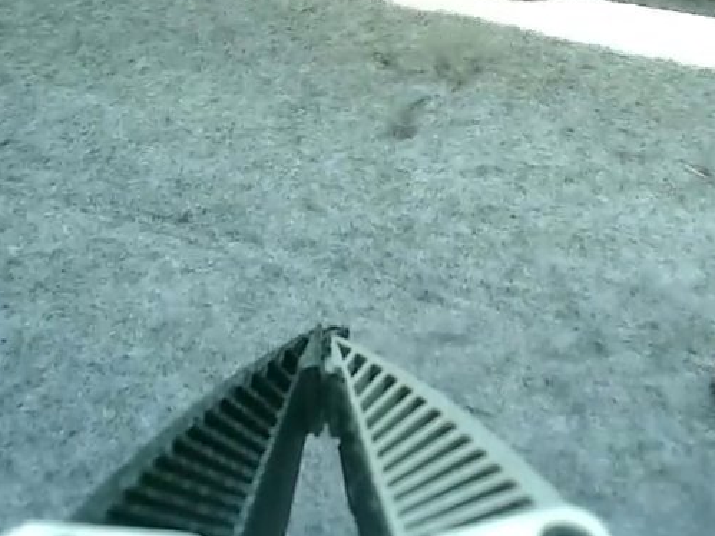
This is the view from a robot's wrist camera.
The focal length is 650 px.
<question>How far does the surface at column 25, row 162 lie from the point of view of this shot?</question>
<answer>260 millimeters</answer>
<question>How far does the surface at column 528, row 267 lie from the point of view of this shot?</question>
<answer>228 millimeters</answer>
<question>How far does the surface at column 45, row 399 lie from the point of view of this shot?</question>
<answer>203 millimeters</answer>
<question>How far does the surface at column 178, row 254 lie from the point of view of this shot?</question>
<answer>234 millimeters</answer>
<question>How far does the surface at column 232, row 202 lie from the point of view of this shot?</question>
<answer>247 millimeters</answer>
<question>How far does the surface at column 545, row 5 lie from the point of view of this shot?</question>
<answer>318 millimeters</answer>
